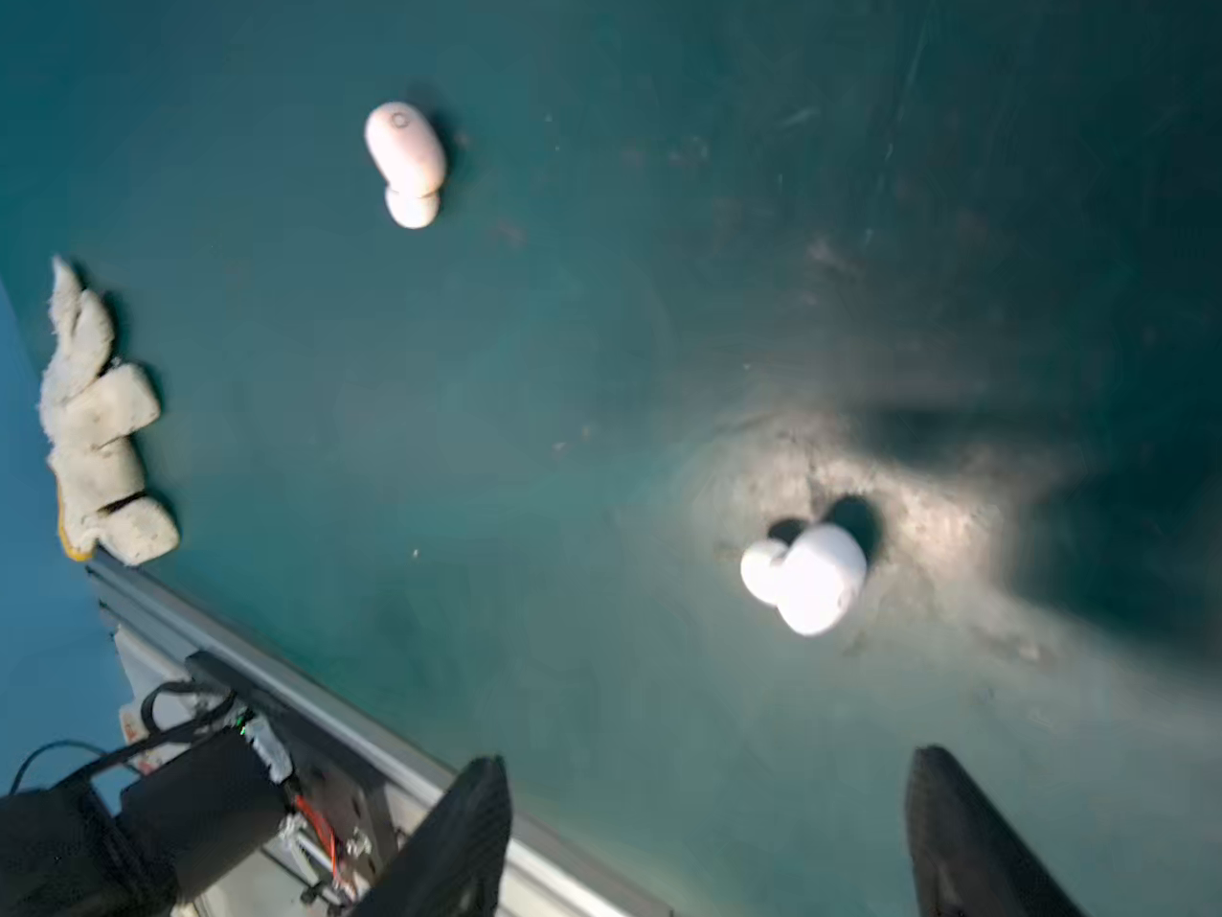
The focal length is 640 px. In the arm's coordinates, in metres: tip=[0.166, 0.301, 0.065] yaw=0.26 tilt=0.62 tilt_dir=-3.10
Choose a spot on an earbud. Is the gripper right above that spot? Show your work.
Earbud: at (397, 132)
Where the gripper would land: (804, 624)
Gap right in the image ≈ -0.113 m
Gap up in the image ≈ 0.088 m
Image right, in the arm's axes = (cos(yaw), sin(yaw)) = (cos(0.26), sin(0.26)) = (0.966, 0.257)
Image up, in the arm's axes = (-sin(yaw), cos(yaw)) = (-0.257, 0.966)
Move = gap right × image right + gap up × image up = -0.113 × (0.966, 0.257) + 0.088 × (-0.257, 0.966) = (-0.132, 0.056) m
New position = tip + move = (0.166, 0.301) + (-0.132, 0.056) = (0.034, 0.357) m
Distance to move = √((-0.132)² + 0.056²) = 0.143 m
Lined up (within 0.02 m)? 0.143 ≥ 0.02, so no
